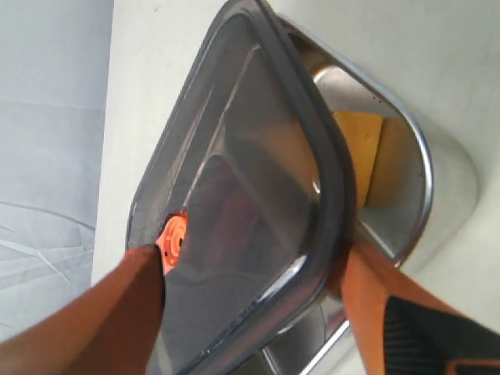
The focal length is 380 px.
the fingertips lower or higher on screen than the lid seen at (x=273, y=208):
lower
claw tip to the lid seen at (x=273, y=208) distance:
3.0 centimeters
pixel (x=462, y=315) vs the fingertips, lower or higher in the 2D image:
lower
